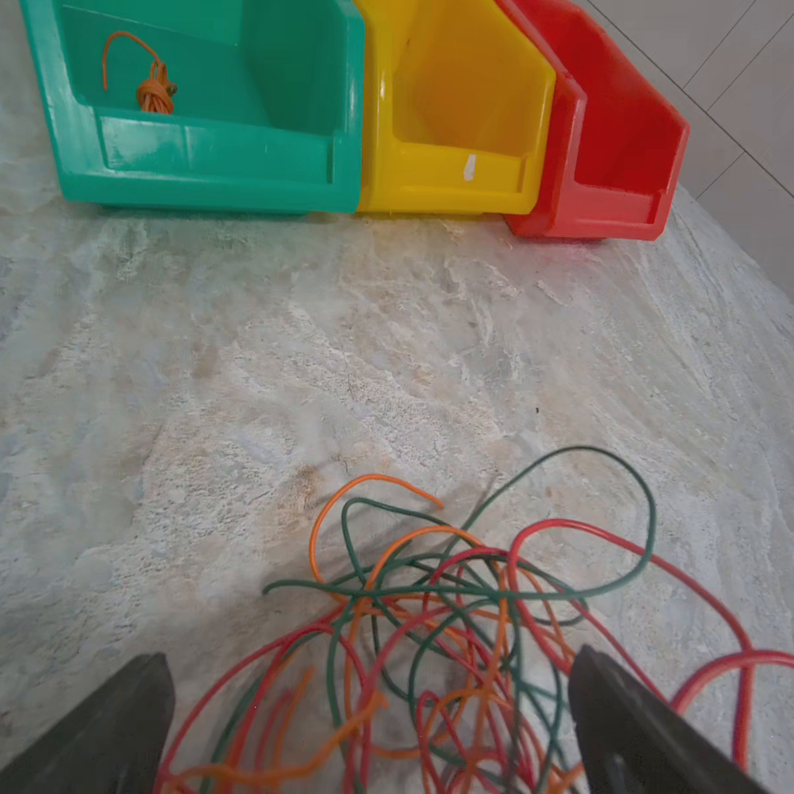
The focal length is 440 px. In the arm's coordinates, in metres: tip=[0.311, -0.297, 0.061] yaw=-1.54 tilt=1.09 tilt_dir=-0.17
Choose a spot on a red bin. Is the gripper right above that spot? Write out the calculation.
Red bin: pixel (618, 133)
Going straight down, the gripper lands at: (314, 686)
Gap right in the image ~ 0.187 m
Gap up in the image ~ 0.327 m
Image right, in the arm's axes = (cos(yaw), sin(yaw)) = (cos(-1.54), sin(-1.54)) = (0.031, -1.000)
Image up, in the arm's axes = (-sin(yaw), cos(yaw)) = (1.000, 0.031)
Move = gap right * image right + gap up * image up = 0.187 * (0.031, -1.000) + 0.327 * (1.000, 0.031) = (0.333, -0.177) m
Goal = tip + move = (0.311, -0.297) + (0.333, -0.177) = (0.644, -0.474) m
Length of the move = sqrt(0.333**2 + (-0.177)**2) = 0.377 m
Lined up (within 0.02 m)? 0.377 >= 0.02, so no
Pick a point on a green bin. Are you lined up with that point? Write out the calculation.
Green bin: pixel (256, 147)
Going straight down, the gripper lands at: (314, 686)
Gap right in the image ~ -0.050 m
Gap up in the image ~ 0.177 m
Image right, in the arm's axes = (cos(yaw), sin(yaw)) = (cos(-1.54), sin(-1.54)) = (0.031, -1.000)
Image up, in the arm's axes = (-sin(yaw), cos(yaw)) = (1.000, 0.031)
Move = gap right * image right + gap up * image up = -0.050 * (0.031, -1.000) + 0.177 * (1.000, 0.031) = (0.175, 0.055) m
Goal = tip + move = (0.311, -0.297) + (0.175, 0.055) = (0.486, -0.242) m
Length of the move = sqrt(0.175**2 + 0.055**2) = 0.183 m
Lined up (within 0.02 m)? 0.183 >= 0.02, so no
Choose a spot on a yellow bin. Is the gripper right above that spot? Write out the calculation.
Yellow bin: pixel (459, 81)
Going straight down, the gripper lands at: (314, 686)
Gap right in the image ~ 0.061 m
Gap up in the image ~ 0.320 m
Image right, in the arm's axes = (cos(yaw), sin(yaw)) = (cos(-1.54), sin(-1.54)) = (0.031, -1.000)
Image up, in the arm's axes = (-sin(yaw), cos(yaw)) = (1.000, 0.031)
Move = gap right * image right + gap up * image up = 0.061 * (0.031, -1.000) + 0.320 * (1.000, 0.031) = (0.322, -0.051) m
Goal = tip + move = (0.311, -0.297) + (0.322, -0.051) = (0.633, -0.348) m
Length of the move = sqrt(0.322**2 + (-0.051)**2) = 0.326 m
Lined up (within 0.02 m)? 0.326 >= 0.02, so no
